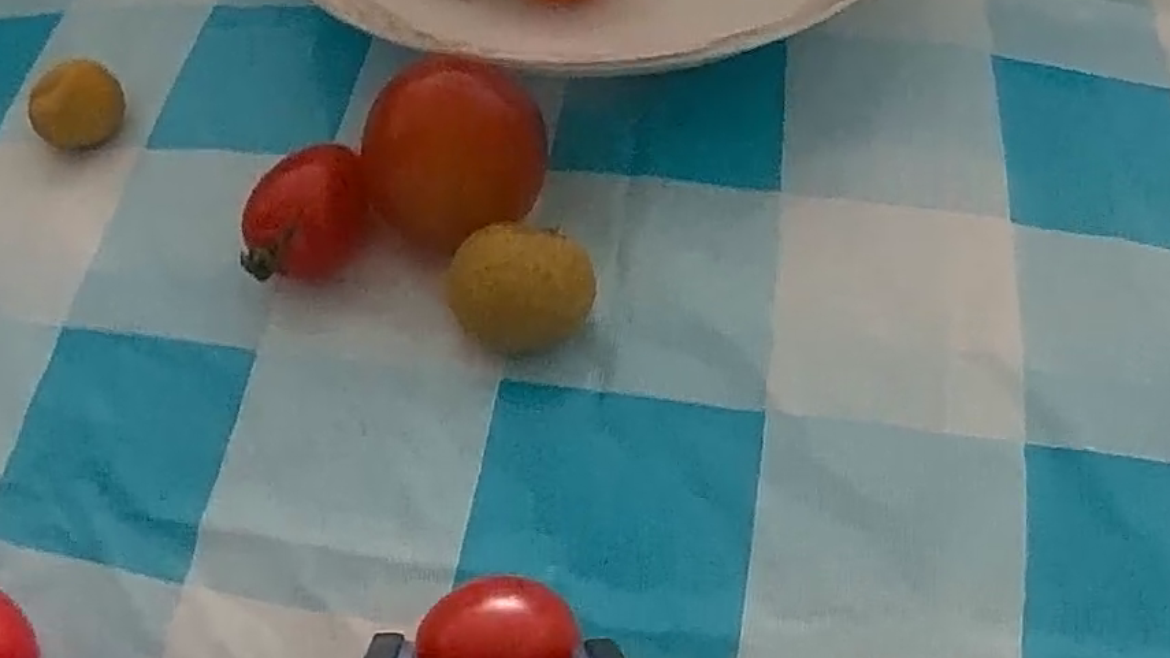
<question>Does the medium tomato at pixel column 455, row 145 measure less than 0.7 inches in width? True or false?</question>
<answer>False</answer>
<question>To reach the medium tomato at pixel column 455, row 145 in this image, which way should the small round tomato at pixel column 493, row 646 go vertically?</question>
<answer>Up</answer>
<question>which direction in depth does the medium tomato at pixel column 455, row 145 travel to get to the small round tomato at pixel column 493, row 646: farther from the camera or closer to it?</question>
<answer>Closer</answer>
